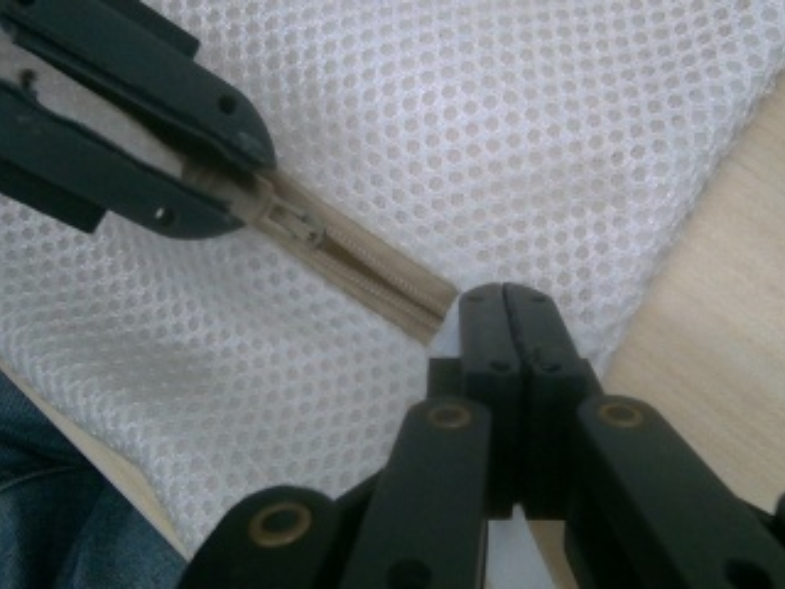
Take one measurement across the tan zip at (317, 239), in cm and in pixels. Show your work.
Actual size ~ 1.3 cm
Opposite edges: (304, 261), (336, 212)
Size in pixels = sqrt((336 - 304)**2 + (261 - 212)**2) = 59 px
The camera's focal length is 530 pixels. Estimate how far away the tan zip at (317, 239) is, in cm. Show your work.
Distance from the camera = focal length * actual size / size in pixels = 530 * 1.3 / 59 = 11.7 cm
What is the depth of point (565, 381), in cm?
6.6
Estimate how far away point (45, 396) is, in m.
0.118
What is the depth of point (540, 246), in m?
0.111
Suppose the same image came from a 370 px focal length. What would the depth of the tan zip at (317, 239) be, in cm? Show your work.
Distance from the camera = focal length * actual size / size in pixels = 370 * 1.3 / 59 = 8.2 cm
